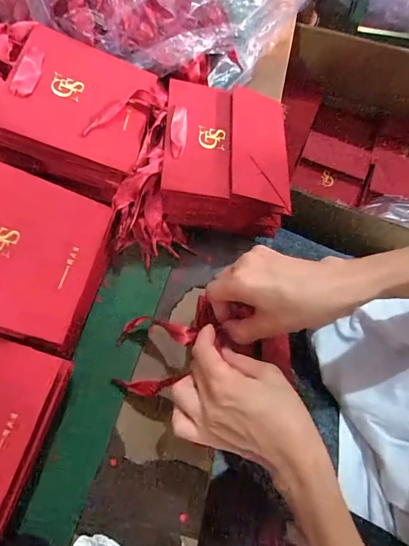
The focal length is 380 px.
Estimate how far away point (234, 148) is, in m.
0.40
